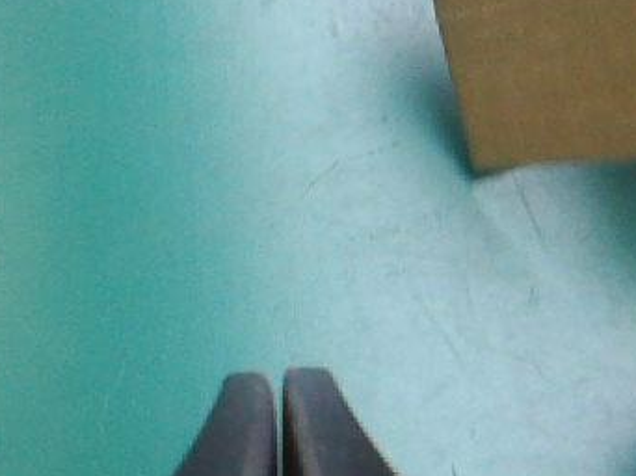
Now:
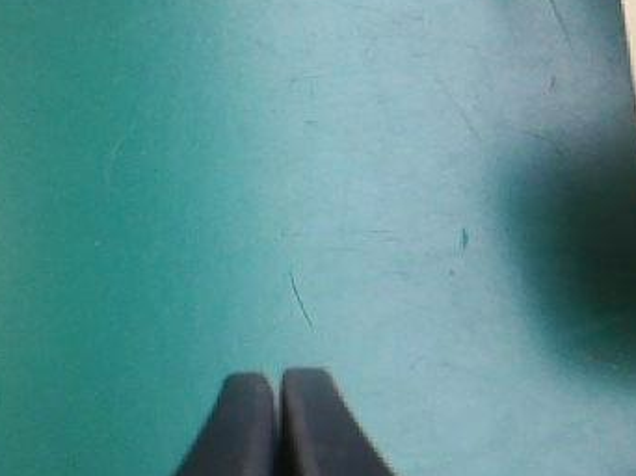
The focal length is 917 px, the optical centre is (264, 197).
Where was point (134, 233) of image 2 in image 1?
out of view
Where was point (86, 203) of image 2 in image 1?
[85, 470]
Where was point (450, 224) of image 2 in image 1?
[441, 465]
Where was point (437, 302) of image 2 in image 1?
out of view
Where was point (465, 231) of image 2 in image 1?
[456, 472]
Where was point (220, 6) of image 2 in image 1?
[201, 233]
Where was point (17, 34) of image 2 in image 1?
[6, 283]
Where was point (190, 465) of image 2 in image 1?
on the gripper
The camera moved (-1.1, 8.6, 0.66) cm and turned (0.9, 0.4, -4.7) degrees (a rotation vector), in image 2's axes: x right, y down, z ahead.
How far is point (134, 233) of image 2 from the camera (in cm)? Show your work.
In image 1: out of view, so can't triangulate
Depth ≈ 28.4 cm
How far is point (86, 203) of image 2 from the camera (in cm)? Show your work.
In image 1: (85, 470)
Lens distortion: small
Without the rotation = (85, 470) rotated by (-0.9, -0.4, 4.7) degrees = (55, 470)
Parallax in y = 470 − 203 = 267 px
Pixels from centre = 470 − 197 = 273 px
Depth = (focal length × move down − pixels from centre × move ahead) ÷ parallax = (917 × 8.6 − 273 × 0.66) ÷ 267 = (7886.2 − 180.18) ÷ 267 = 7706.02 ÷ 267 = 28.9 cm
